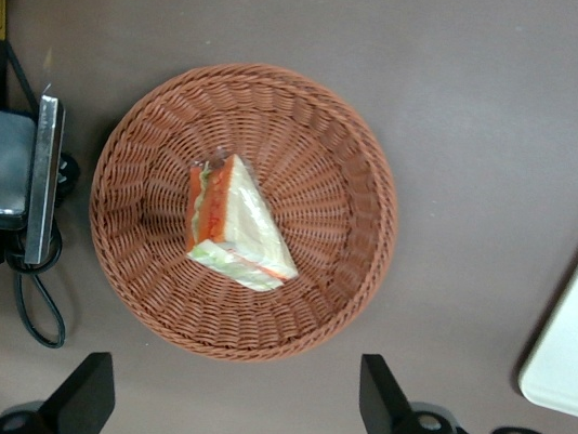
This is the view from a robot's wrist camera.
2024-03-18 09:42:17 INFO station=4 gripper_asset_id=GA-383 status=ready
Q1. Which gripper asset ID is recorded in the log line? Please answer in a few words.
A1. GA-383

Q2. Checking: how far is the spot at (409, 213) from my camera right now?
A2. 18.0 inches.

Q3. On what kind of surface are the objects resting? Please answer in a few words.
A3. A plain grey surface

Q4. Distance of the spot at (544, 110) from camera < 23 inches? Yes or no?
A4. Yes.

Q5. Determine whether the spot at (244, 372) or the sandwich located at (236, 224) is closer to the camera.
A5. The sandwich located at (236, 224).

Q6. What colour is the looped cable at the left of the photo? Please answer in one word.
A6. Black

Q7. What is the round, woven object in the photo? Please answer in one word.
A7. Basket

